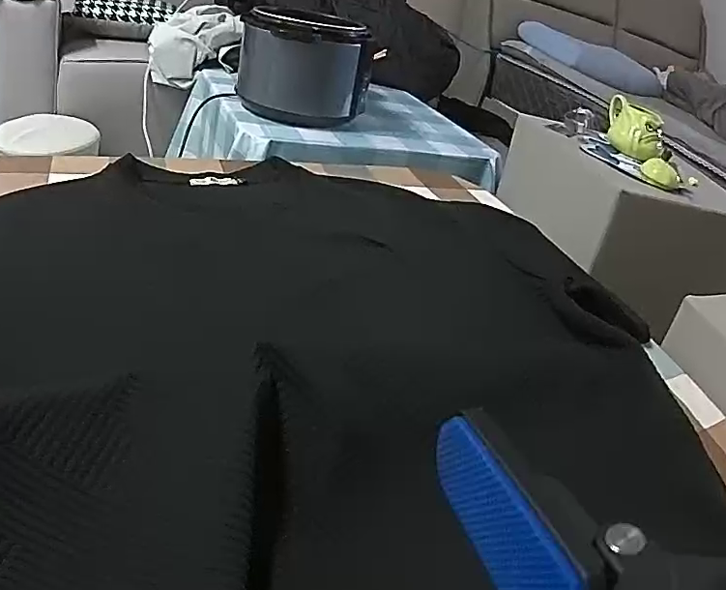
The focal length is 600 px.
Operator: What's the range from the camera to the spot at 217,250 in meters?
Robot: approximately 0.610 m
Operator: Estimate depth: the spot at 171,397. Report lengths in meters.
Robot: approximately 0.390 m
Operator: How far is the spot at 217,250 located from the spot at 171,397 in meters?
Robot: approximately 0.251 m
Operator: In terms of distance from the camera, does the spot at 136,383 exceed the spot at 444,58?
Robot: no
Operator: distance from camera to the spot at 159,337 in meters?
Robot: approximately 0.464 m
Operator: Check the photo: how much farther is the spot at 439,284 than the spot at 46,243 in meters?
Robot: approximately 0.124 m
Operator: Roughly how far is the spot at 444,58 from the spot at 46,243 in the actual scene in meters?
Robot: approximately 2.025 m
